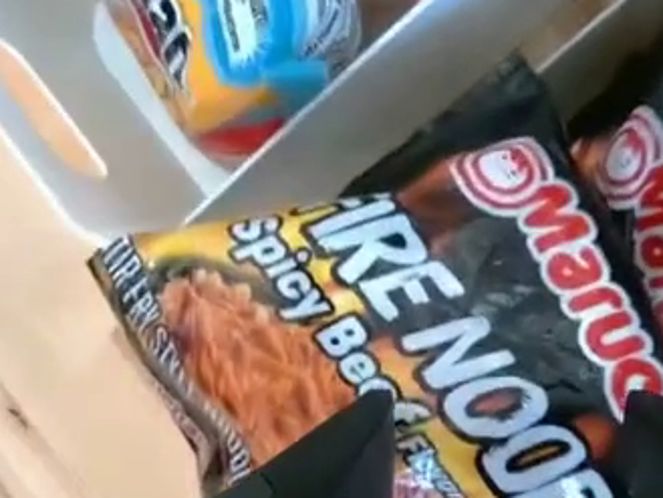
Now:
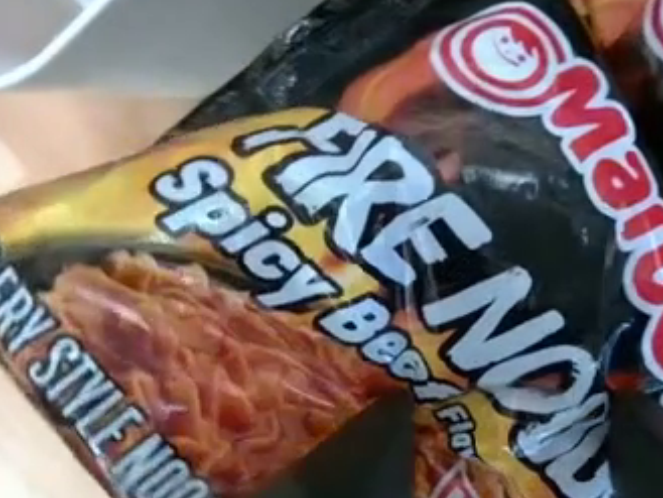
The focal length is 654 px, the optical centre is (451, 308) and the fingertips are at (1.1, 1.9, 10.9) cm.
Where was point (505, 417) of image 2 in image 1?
[468, 441]
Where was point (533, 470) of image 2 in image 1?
[497, 497]
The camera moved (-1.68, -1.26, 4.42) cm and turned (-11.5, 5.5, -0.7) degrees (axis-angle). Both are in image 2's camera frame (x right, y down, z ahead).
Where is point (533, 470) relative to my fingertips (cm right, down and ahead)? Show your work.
Match in image 1: (497, 497)
Lens distortion: small
Without the rotation = (497, 497) rotated by (11.5, -5.5, 0.7) degrees = (432, 361)
Shift in y = 361 - 470 = -109 px
Pixels from centre = 361 - 308 = 53 px
Depth = (focal length * move down - pixels from centre * move ahead) / shift = (654 * (-1.26) - 53 * 4.42) / (-109) = (-824.04 - 234.26) / (-109) = -1058.3 / (-109) = 9.7 cm
Right of the camera = (x - centre x) * depth / focal length = (533 - 451) * 9.7 / 654 = 1.2 cm
Down from the camera = (y - centre y) * depth / focal length = (470 - 308) * 9.7 / 654 = 2.4 cm
Offset = (right, down, depth) - fingertips = (1.2, 2.4, 9.7) - (1.1, 1.9, 10.9) = (0.1, 0.5, -1.2) cm
Between the fingers? yes
